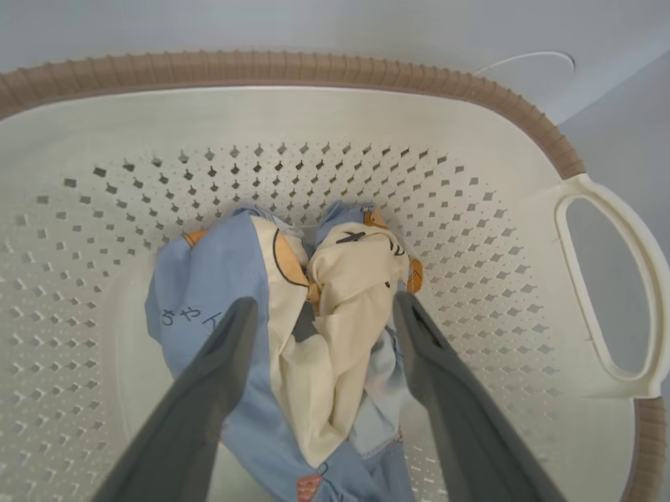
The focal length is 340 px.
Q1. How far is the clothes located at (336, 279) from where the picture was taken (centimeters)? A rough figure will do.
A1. I'd estimate 19 cm.

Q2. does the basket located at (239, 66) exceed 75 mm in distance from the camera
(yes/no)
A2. Yes

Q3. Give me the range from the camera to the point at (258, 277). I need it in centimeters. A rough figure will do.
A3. The camera is 19 cm from the point at (258, 277).

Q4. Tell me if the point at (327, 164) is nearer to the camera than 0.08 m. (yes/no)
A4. No

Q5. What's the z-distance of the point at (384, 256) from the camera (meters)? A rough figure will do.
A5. 0.21 m or so.

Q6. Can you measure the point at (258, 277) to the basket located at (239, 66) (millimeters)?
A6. I'd say 107 mm.

